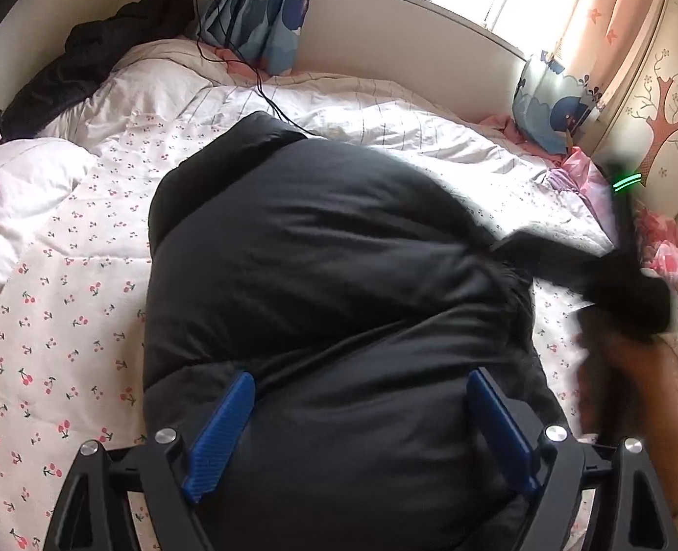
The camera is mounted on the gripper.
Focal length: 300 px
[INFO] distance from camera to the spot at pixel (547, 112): 92.7 centimeters
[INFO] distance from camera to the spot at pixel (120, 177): 34.7 centimeters
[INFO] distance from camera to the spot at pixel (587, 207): 72.6 centimeters
